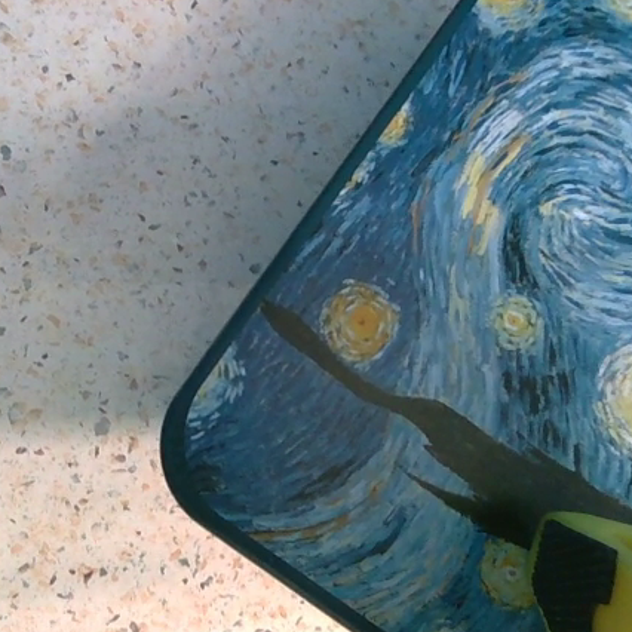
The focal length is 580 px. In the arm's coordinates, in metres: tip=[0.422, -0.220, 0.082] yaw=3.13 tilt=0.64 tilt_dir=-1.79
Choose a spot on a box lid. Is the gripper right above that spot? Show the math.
Box lid: at (474, 347)
Going straight down, the gripper lands at: (243, 542)
Offset right in the image ≈ 0.038 m
Offset up in the image ≈ 0.031 m
Image right, in the arm's axes = (cos(yaw), sin(yaw)) = (cos(3.13), sin(3.13)) = (-1.000, 0.012)
Image up, in the arm's axes = (-sin(yaw), cos(yaw)) = (-0.012, -1.000)
Move = offset right × image right + offset up × image up = 0.038 × (-1.000, 0.012) + 0.031 × (-0.012, -1.000) = (-0.038, -0.031) m
Target = tip + move = (0.422, -0.220) + (-0.038, -0.031) = (0.384, -0.251) m
Distance to move = √((-0.038)² + (-0.031)²) = 0.049 m
Lined up (within 0.02 m)? 0.049 ≥ 0.02, so no
